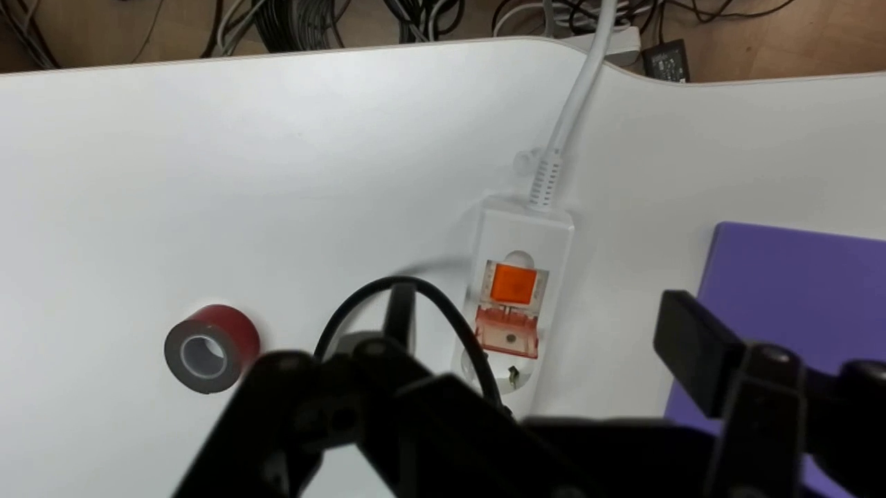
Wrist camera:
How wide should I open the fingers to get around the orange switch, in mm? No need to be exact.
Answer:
22
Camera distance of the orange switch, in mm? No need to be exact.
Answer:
269
